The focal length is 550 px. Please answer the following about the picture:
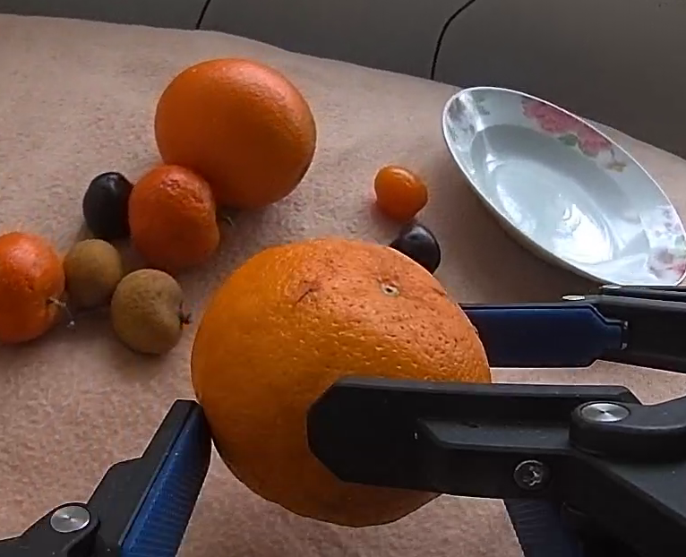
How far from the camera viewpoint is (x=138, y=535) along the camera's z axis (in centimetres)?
7.4

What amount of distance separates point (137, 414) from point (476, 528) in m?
0.121

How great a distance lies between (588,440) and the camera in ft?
0.221

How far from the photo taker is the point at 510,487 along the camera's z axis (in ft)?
0.241

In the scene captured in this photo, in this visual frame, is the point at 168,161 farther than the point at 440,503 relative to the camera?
Yes

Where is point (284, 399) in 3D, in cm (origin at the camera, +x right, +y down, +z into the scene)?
(-1.1, 2.2, 9.9)

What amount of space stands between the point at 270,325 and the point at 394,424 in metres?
0.032

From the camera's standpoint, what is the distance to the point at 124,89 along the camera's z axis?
281 mm

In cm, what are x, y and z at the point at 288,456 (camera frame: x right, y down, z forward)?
(-1.0, 3.4, 10.0)

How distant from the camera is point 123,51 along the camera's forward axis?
1.001 feet

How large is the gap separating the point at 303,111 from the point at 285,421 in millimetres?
160

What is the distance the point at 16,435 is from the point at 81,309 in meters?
0.055

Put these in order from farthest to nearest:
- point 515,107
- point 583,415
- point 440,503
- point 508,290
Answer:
point 515,107, point 508,290, point 440,503, point 583,415

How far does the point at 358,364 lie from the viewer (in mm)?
100

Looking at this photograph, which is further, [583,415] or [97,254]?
[97,254]

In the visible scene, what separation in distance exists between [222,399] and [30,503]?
88 millimetres

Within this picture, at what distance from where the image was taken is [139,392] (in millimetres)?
174

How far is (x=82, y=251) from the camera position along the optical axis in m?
0.184

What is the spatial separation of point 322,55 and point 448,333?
0.465 meters

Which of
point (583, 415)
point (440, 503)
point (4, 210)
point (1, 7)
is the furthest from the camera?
point (1, 7)

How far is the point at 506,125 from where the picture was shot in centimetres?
34.8

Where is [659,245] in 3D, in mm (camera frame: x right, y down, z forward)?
(200, -20, 307)
